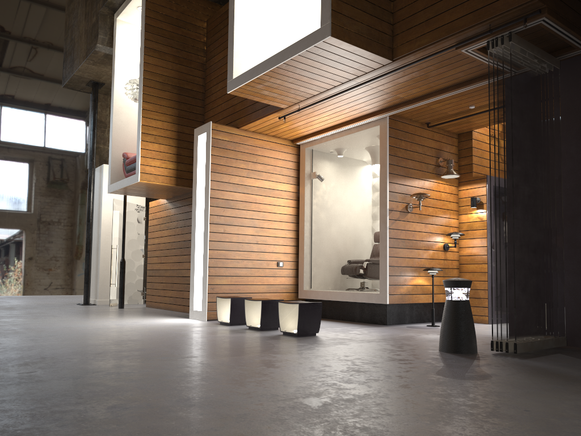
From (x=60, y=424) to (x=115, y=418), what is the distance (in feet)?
0.77

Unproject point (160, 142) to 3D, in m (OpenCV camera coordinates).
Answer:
(-2.21, -1.72, 8.55)

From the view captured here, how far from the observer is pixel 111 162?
9.48 meters

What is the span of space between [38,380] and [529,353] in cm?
413

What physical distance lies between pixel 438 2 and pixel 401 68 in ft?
2.40

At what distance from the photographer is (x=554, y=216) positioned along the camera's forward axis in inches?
199

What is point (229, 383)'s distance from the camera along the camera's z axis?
3205 millimetres

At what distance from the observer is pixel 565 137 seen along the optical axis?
539 centimetres

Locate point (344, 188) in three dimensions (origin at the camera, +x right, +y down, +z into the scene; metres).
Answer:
(0.99, -1.01, 9.24)

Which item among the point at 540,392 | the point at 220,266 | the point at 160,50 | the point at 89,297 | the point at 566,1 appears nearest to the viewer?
the point at 540,392

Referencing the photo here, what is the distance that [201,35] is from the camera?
9120 millimetres

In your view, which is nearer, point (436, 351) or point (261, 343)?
point (436, 351)

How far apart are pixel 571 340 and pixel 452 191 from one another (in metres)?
3.45

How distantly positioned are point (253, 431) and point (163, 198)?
27.7 feet

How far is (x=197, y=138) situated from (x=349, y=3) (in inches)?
147

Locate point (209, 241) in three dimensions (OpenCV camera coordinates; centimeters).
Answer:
(-125, -2, 770)

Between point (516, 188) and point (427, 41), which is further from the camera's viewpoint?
point (427, 41)

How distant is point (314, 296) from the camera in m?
8.33

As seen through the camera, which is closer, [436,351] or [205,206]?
[436,351]

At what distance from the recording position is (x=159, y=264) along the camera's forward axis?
10338 mm

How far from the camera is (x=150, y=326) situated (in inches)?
266

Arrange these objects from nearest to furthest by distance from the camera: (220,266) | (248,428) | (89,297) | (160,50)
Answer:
(248,428) < (220,266) < (160,50) < (89,297)

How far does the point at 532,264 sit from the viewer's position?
15.5 feet
